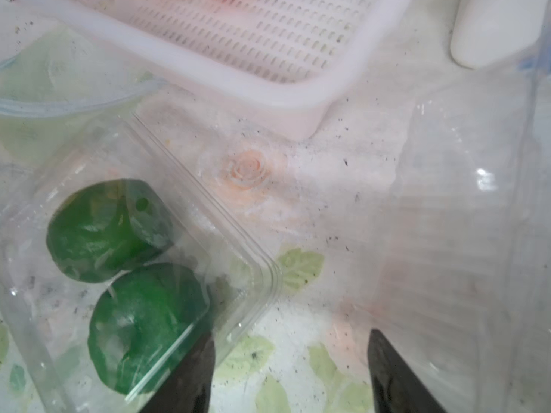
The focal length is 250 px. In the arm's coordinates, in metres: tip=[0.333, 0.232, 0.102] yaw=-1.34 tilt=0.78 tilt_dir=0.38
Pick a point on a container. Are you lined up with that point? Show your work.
Container: at (50, 290)
Spot straight below the gripper: (308, 313)
Error right in the picture ≈ -0.221 m
Error up in the picture ≈ 0.012 m
Picture right, in the arm's axes = (cos(yaw), sin(yaw)) = (cos(-1.34), sin(-1.34)) = (0.229, -0.973)
Picture up, in the arm's axes = (-sin(yaw), cos(yaw)) = (0.973, 0.229)
Move = error right × picture right + error up × picture up = -0.221 × (0.229, -0.973) + 0.012 × (0.973, 0.229) = (-0.039, 0.218) m
New position = tip + move = (0.333, 0.232) + (-0.039, 0.218) = (0.294, 0.450) m
Length of the move = √((-0.039)² + 0.218²) = 0.221 m
Lined up (within 0.02 m)? 0.221 ≥ 0.02, so no
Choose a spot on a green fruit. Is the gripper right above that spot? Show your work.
Green fruit: at (110, 230)
Spot straight below the gripper: (308, 313)
Error right in the picture ≈ -0.128 m
Error up in the picture ≈ 0.050 m
Picture right, in the arm's axes = (cos(yaw), sin(yaw)) = (cos(-1.34), sin(-1.34)) = (0.229, -0.973)
Picture up, in the arm's axes = (-sin(yaw), cos(yaw)) = (0.973, 0.229)
Move = error right × picture right + error up × picture up = -0.128 × (0.229, -0.973) + 0.050 × (0.973, 0.229) = (0.019, 0.136) m
New position = tip + move = (0.333, 0.232) + (0.019, 0.136) = (0.352, 0.368) m
Length of the move = √(0.019² + 0.136²) = 0.137 m
Lined up (within 0.02 m)? 0.137 ≥ 0.02, so no
